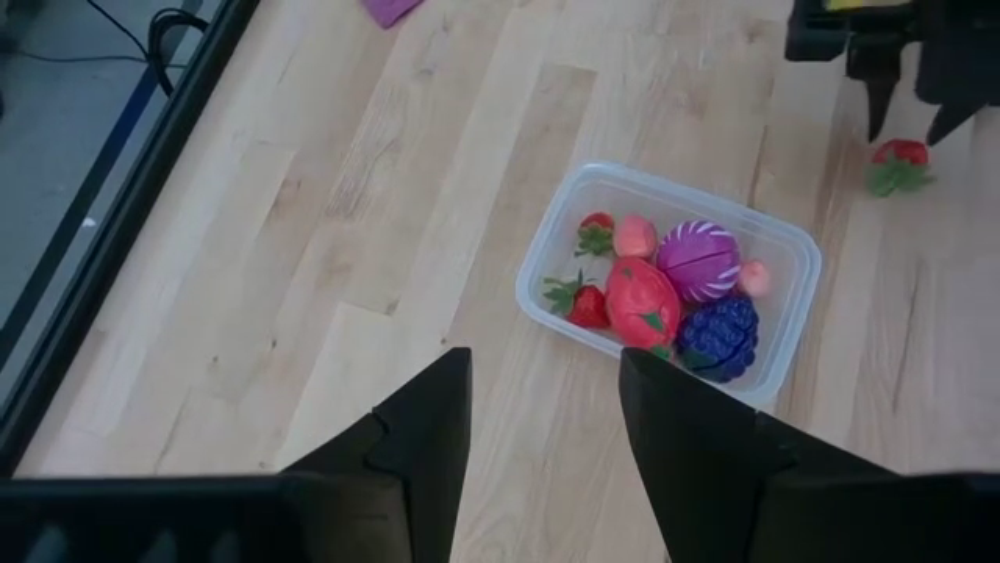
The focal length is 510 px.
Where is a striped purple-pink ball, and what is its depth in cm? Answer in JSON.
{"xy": [699, 249], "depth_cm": 32.5}
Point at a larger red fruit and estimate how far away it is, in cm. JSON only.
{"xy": [644, 304], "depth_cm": 31.8}
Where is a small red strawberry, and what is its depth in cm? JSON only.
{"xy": [578, 299], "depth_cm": 34.9}
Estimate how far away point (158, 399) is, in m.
0.399
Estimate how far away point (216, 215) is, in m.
0.437
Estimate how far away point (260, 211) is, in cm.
43.3
